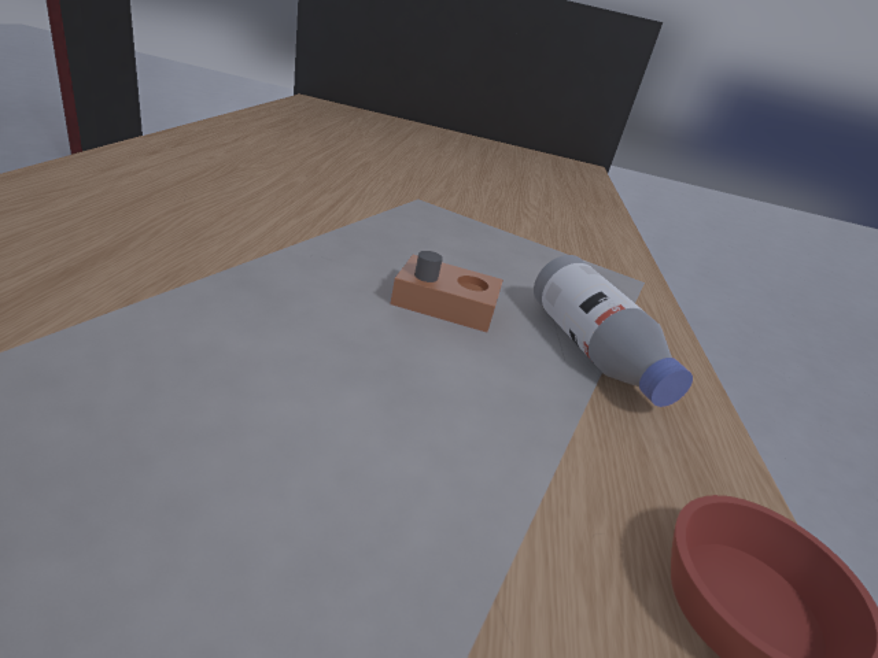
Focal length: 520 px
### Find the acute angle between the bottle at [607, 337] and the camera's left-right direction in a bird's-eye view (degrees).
71°

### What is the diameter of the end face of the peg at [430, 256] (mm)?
19 millimetres

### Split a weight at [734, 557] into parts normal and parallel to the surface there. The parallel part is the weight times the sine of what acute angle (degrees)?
1°

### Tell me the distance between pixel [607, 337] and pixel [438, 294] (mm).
124 millimetres

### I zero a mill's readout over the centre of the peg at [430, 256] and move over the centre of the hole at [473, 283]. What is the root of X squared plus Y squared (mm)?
37 millimetres

